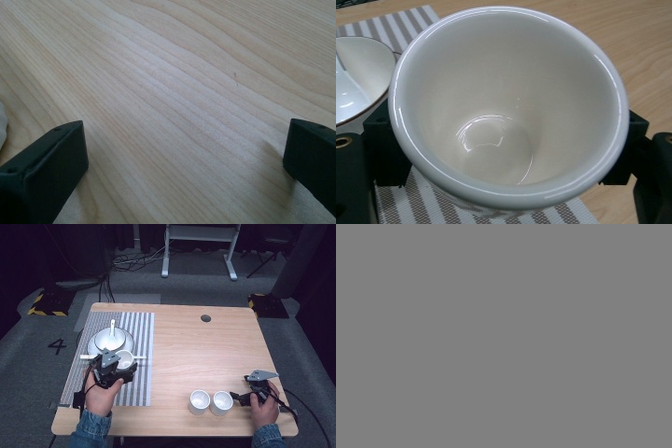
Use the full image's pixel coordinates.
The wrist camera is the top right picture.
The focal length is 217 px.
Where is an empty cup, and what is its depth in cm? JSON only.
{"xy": [509, 109], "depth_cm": 12.1}
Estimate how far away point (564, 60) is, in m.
0.093
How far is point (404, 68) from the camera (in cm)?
7.8
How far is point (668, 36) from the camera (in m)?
0.368
